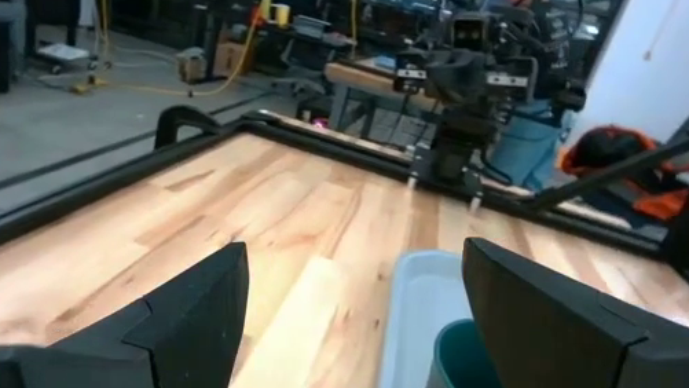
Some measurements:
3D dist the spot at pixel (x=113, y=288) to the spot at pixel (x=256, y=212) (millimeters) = 213
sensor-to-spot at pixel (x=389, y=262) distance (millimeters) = 524
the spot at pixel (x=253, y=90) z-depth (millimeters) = 5199
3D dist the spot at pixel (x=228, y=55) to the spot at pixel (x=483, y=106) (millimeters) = 4991
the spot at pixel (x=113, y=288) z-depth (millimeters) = 355
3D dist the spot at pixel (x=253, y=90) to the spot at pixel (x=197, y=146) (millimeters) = 4751
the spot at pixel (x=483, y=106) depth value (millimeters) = 699
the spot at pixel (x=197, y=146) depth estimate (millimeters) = 672
